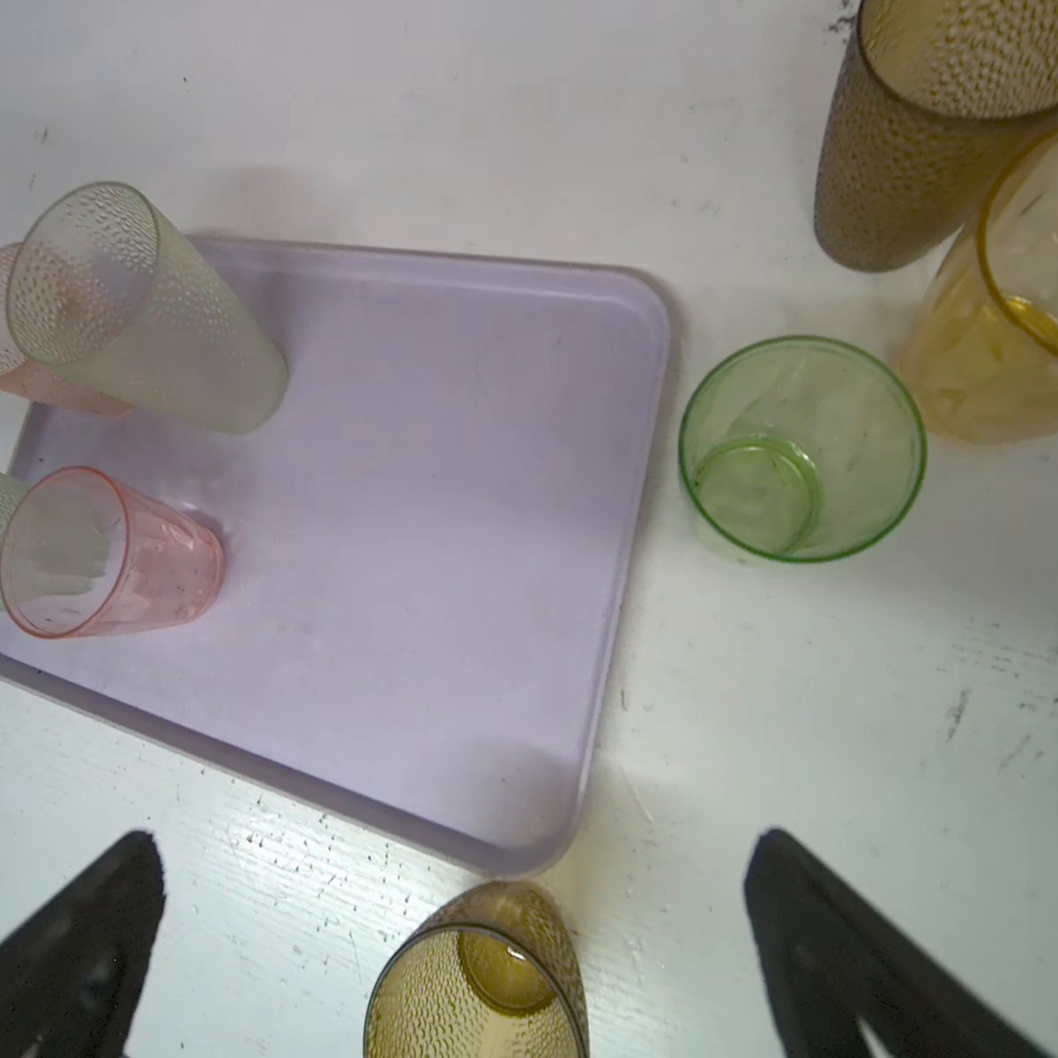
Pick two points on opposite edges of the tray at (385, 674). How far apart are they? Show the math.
Physical span: about 27.6 cm
Edges: (259, 781), (362, 249)
Span in pixels = sqrt((362 - 259)^2 + (781 - 249)^2) = 542 px
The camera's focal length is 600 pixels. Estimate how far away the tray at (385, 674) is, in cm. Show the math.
Distance = focal length * physical span / span in pixels = 600 * 27.6 / 542 = 30.6 cm
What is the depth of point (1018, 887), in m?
0.219
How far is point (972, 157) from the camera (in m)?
0.191
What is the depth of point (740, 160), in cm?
30.0
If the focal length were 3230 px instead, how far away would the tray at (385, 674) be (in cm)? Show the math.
Distance = focal length * physical span / span in pixels = 3230 * 27.6 / 542 = 164.5 cm
